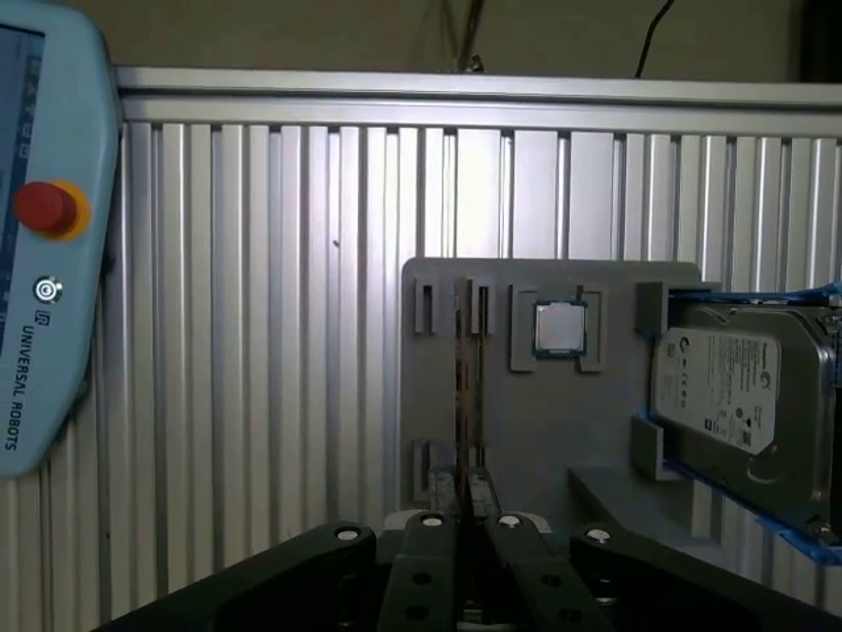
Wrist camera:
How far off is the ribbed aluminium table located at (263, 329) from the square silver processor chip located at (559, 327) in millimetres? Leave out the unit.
200
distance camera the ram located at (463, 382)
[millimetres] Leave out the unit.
352
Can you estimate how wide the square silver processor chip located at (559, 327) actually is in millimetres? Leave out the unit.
34
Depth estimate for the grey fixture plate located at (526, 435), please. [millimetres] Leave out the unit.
357
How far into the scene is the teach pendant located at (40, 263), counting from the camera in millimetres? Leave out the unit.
318
